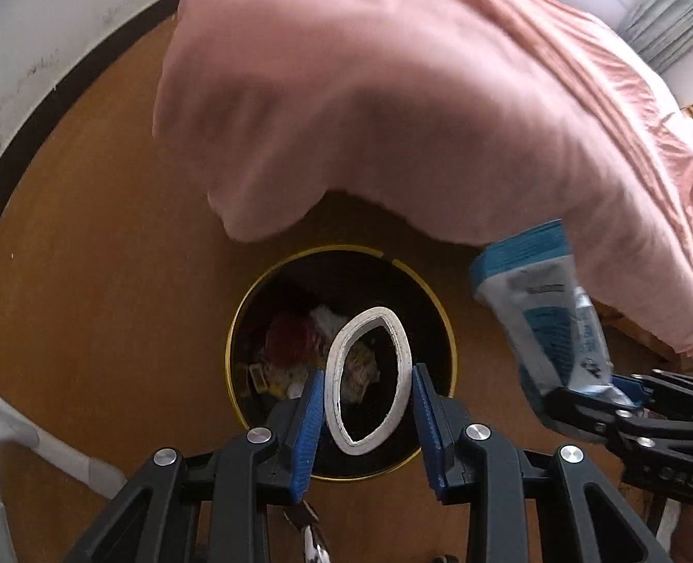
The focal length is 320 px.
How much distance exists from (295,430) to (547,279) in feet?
0.397

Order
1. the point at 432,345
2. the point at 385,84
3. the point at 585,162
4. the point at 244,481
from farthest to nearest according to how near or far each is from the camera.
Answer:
the point at 432,345, the point at 585,162, the point at 385,84, the point at 244,481

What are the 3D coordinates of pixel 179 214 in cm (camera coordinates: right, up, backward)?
(-31.4, 12.8, -52.5)

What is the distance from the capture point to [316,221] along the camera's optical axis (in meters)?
0.600

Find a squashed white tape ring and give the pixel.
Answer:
(367, 378)

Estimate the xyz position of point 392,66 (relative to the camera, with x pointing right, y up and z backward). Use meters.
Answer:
(0.030, 0.152, -0.183)

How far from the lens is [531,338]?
0.140 m

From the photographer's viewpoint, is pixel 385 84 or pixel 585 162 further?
pixel 585 162

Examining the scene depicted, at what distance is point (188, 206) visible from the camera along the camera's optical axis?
53.4 centimetres

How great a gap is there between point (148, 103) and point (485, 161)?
2.496 feet

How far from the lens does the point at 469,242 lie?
1.255 ft

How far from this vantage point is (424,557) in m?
0.460

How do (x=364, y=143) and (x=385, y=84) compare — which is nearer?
(x=385, y=84)

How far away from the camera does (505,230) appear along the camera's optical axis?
0.350m

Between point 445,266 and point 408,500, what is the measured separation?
0.491 m

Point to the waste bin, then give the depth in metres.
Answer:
(253,292), 0.289 metres

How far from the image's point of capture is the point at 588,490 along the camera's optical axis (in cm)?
4.5

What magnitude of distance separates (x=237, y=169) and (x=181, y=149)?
7.1 centimetres

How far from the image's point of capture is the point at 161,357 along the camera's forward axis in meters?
0.449
